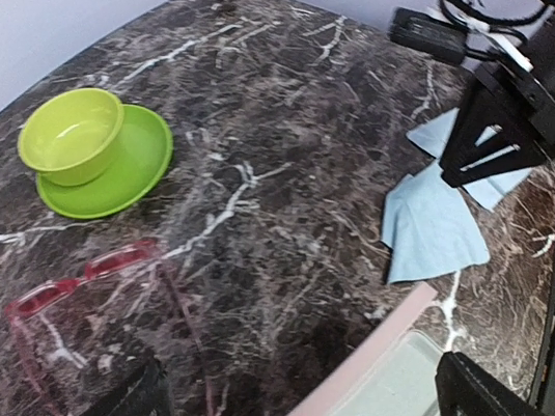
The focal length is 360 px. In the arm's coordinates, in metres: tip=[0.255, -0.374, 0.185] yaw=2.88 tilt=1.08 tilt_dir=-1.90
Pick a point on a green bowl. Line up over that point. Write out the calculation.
Green bowl: pixel (68, 142)
Spot straight below the gripper: (276, 407)
Error right in the picture ≈ -0.233 m
Error up in the picture ≈ 0.229 m
Picture right, in the arm's axes = (cos(yaw), sin(yaw)) = (cos(2.88), sin(2.88)) = (-0.966, 0.259)
Picture up, in the arm's axes = (-sin(yaw), cos(yaw)) = (-0.259, -0.966)
Move = error right * picture right + error up * picture up = -0.233 * (-0.966, 0.259) + 0.229 * (-0.259, -0.966) = (0.166, -0.282) m
Target = tip + move = (0.255, -0.374) + (0.166, -0.282) = (0.421, -0.656) m
Distance to move = sqrt(0.166^2 + (-0.282)^2) = 0.327 m
Lined up before the move (within 0.02 m)? 0.327 >= 0.02, so no
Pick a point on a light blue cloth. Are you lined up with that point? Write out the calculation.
Light blue cloth: pixel (433, 234)
Spot straight below the gripper: (276, 407)
Error right in the picture ≈ 0.146 m
Error up in the picture ≈ 0.150 m
Picture right, in the arm's axes = (cos(yaw), sin(yaw)) = (cos(2.88), sin(2.88)) = (-0.966, 0.259)
Picture up, in the arm's axes = (-sin(yaw), cos(yaw)) = (-0.259, -0.966)
Move = error right * picture right + error up * picture up = 0.146 * (-0.966, 0.259) + 0.150 * (-0.259, -0.966) = (-0.180, -0.107) m
Target = tip + move = (0.255, -0.374) + (-0.180, -0.107) = (0.075, -0.481) m
Distance to move = sqrt((-0.180)^2 + (-0.107)^2) = 0.209 m
Lined up (within 0.02 m)? 0.209 >= 0.02, so no
